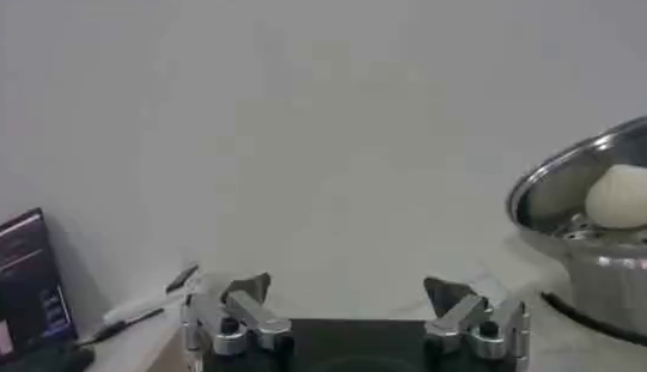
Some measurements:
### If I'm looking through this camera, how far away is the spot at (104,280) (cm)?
77.8 cm from the camera.

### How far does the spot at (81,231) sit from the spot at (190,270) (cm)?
It's about 23.1 cm.

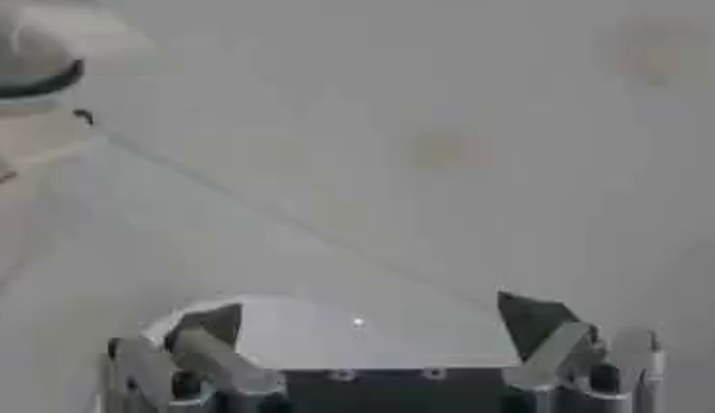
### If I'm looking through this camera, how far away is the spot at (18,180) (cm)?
35.4 cm from the camera.

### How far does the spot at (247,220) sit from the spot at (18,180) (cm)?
It's about 30.2 cm.

